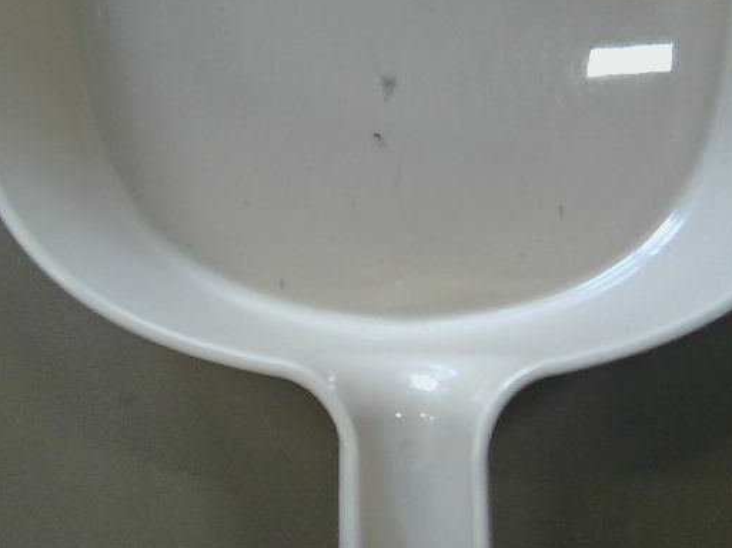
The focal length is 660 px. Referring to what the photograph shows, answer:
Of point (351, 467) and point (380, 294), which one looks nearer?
point (351, 467)

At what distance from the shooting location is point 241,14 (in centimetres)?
20.1

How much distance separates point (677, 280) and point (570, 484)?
69mm

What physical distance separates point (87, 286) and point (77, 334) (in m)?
0.05

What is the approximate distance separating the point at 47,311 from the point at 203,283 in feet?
0.17

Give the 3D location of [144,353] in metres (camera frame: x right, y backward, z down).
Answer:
(-0.068, -0.203, 0.024)

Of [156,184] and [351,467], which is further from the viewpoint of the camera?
[156,184]

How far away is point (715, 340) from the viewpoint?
206 millimetres

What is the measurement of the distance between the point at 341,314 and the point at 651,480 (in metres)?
0.11

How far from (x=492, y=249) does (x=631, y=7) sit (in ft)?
0.28

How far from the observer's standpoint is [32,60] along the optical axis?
190mm

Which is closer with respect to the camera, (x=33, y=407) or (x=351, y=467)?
(x=351, y=467)

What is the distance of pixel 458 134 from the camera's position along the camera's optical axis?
7.82 inches

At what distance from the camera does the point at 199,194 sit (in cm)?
20.0

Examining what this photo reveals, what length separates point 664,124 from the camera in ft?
0.66

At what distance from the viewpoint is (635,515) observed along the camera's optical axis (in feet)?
0.66

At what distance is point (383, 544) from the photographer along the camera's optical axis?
13.1 cm

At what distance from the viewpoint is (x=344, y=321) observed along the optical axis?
19.4 centimetres

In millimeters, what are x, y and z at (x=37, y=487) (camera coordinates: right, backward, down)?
(-100, -200, 65)

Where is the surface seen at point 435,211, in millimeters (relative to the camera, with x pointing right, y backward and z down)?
(21, -198, -18)

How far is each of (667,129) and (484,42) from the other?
0.06m
